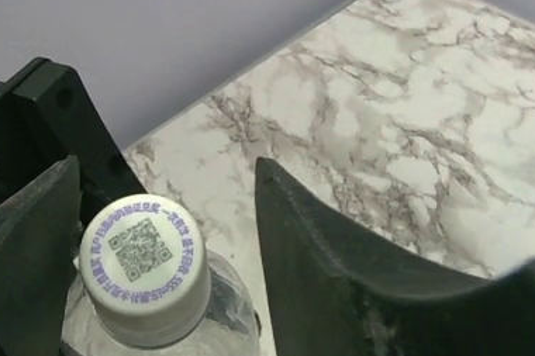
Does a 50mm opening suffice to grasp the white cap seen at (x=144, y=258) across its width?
yes
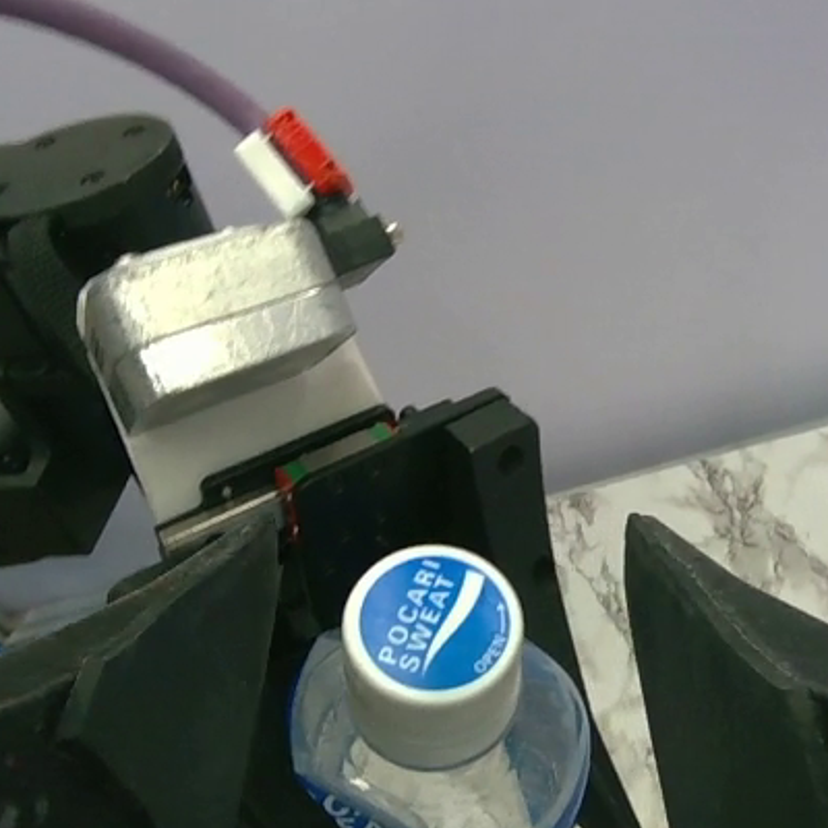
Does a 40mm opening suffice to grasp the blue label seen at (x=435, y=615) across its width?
yes
